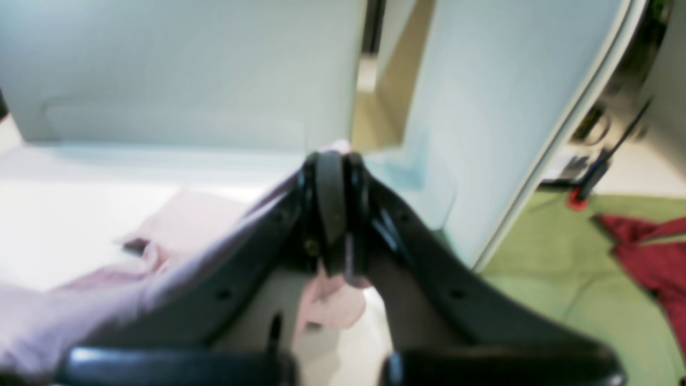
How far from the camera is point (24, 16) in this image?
18.54 inches

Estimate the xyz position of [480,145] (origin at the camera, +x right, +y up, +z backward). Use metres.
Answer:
(0.191, 0.067, -0.412)

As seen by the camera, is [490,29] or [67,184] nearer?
[490,29]

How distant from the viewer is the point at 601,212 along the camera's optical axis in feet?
2.012

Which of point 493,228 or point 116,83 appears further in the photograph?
point 116,83

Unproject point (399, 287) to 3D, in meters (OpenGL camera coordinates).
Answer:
(0.014, -0.024, -0.075)

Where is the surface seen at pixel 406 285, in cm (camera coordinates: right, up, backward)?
(1.5, -2.2, -7.0)

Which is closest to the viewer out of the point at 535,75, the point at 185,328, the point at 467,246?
the point at 185,328

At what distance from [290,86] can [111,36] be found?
31.1 cm

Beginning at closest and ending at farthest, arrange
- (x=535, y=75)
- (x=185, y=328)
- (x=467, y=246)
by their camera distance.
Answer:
(x=185, y=328) < (x=535, y=75) < (x=467, y=246)

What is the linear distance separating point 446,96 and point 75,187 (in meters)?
0.688

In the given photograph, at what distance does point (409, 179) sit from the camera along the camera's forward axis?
64.1 centimetres

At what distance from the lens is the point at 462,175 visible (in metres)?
0.457

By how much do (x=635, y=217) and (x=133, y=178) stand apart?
102.8cm

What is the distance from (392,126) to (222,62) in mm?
437

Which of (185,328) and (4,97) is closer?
(185,328)

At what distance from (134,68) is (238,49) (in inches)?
7.78

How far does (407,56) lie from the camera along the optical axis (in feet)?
2.221

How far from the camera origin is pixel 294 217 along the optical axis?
8.5cm

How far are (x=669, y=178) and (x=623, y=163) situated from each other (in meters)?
0.107

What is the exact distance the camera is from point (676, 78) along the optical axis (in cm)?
100.4

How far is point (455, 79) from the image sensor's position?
477mm

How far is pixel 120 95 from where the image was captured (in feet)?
1.859
